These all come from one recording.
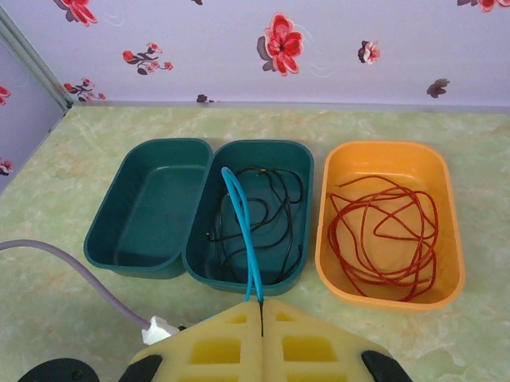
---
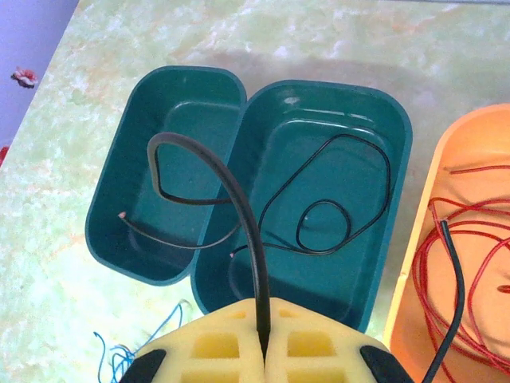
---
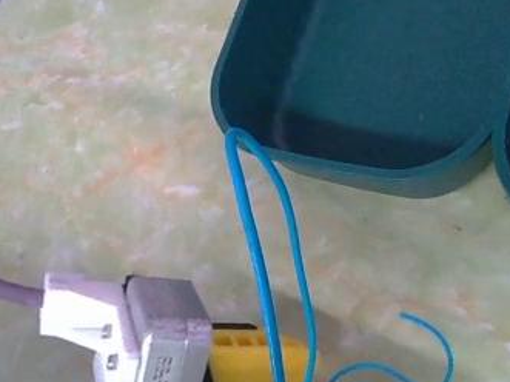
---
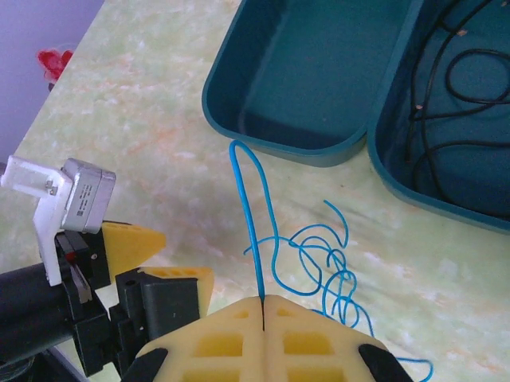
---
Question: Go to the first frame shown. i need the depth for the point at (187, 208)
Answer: Roughly 55.5 cm.

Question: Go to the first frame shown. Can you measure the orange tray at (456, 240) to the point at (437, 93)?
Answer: Looks like 34.4 cm.

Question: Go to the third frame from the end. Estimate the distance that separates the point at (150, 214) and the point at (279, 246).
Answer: About 18.4 cm, straight-line.

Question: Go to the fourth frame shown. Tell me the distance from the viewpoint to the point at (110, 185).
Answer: The camera is 19.9 cm from the point at (110, 185).

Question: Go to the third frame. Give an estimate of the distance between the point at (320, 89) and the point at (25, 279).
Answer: It comes to 25.9 cm.

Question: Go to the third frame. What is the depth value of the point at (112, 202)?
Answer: Depth: 44.0 cm.

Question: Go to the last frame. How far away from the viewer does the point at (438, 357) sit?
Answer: Its depth is about 23.9 cm.

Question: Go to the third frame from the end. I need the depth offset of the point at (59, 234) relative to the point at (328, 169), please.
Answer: Something like 13.0 cm.

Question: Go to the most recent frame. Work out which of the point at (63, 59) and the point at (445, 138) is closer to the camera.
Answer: Looks like the point at (445, 138).

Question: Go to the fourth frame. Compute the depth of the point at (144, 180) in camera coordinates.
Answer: Approximately 38.1 cm.

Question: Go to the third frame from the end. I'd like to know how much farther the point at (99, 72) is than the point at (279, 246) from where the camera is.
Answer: My estimate is 18.6 cm.

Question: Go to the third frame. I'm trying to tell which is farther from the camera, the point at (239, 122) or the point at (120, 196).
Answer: The more distant is the point at (120, 196).

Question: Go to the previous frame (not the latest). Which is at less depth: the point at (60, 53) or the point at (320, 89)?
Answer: The point at (320, 89) is closest.

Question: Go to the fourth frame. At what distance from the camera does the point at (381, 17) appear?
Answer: Somewhere near 32.4 cm.

